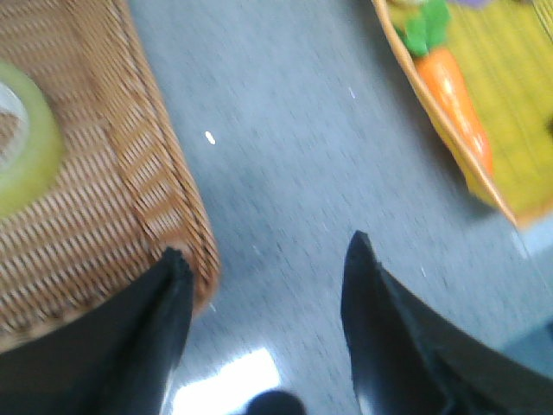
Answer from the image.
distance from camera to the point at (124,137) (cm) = 32.7
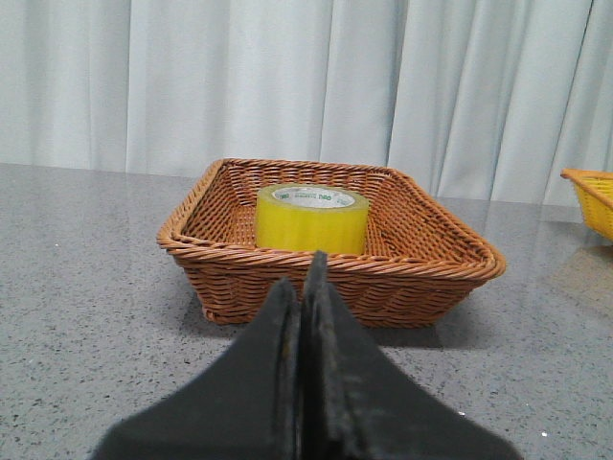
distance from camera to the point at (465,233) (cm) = 38.6
